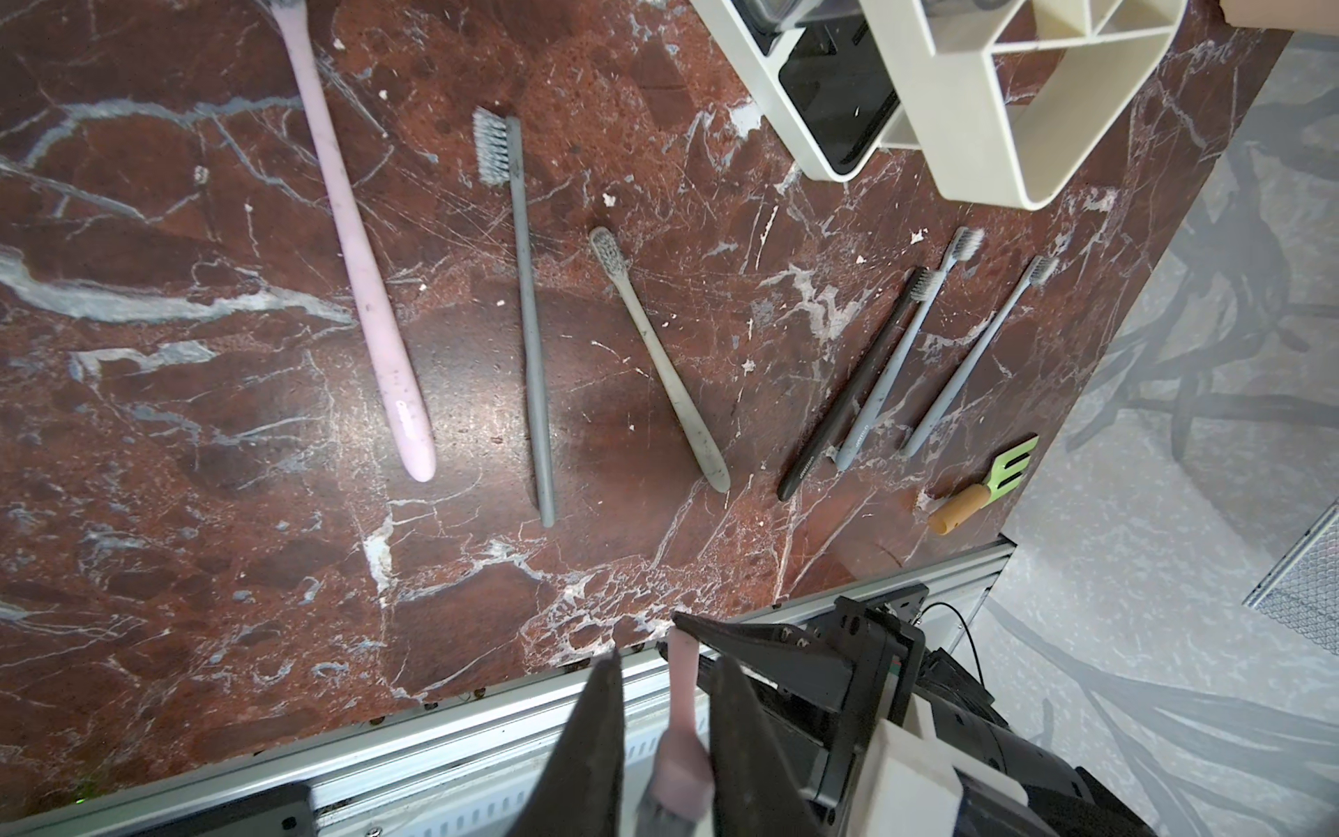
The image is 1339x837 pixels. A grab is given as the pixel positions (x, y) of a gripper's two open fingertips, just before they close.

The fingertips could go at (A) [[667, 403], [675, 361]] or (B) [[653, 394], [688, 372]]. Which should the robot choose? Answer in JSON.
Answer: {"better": "B", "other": "slips"}

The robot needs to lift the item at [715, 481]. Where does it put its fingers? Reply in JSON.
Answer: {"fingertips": [[648, 403], [693, 368]]}

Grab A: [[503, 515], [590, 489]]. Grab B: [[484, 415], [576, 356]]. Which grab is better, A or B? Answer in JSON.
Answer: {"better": "B", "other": "off_balance"}

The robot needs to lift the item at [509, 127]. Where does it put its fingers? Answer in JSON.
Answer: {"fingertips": [[497, 356], [561, 345]]}

